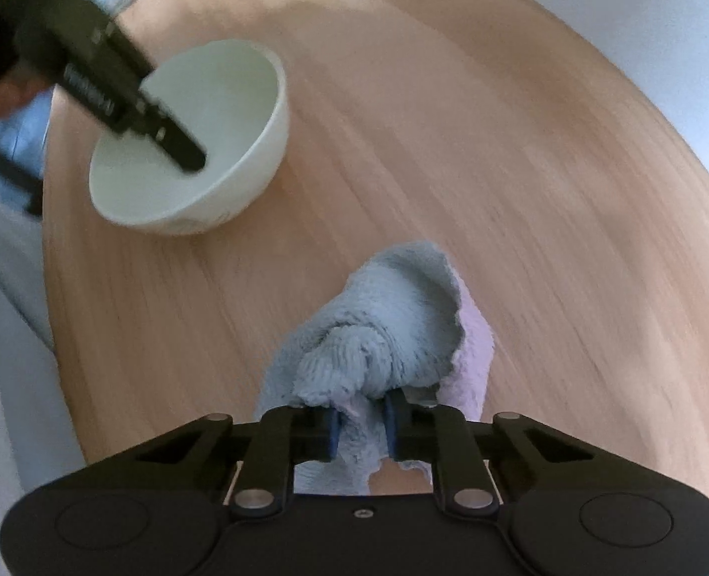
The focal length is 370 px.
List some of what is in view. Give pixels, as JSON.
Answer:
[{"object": "pink underside", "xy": [472, 360]}, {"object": "bowl", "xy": [229, 93]}]

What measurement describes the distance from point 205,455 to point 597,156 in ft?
0.858

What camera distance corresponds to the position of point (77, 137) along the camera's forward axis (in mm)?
301

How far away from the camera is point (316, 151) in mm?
230

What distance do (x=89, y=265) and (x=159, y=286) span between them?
8.7 centimetres

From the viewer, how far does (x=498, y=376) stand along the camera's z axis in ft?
0.578

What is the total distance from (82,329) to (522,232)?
0.312m

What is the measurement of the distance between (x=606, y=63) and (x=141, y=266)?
39.4 cm

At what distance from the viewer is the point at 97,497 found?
4.7 centimetres

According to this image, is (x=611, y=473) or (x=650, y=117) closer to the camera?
(x=611, y=473)

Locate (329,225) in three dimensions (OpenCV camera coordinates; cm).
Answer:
(-1.5, -3.6, 21.4)

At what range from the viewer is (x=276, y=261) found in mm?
213

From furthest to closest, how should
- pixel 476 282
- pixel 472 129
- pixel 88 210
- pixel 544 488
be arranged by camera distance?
pixel 88 210, pixel 472 129, pixel 476 282, pixel 544 488

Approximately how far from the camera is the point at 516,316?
7.19 inches

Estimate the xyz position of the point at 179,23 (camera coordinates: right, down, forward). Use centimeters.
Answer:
(-21.1, -31.6, 32.4)

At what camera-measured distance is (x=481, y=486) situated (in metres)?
0.057

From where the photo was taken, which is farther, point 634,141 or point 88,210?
point 88,210

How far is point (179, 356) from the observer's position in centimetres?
20.9
